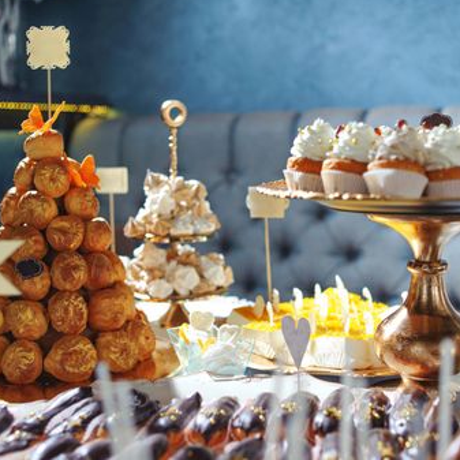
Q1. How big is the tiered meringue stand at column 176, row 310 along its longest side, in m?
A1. 0.38

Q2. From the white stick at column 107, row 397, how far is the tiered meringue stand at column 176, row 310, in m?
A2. 0.84

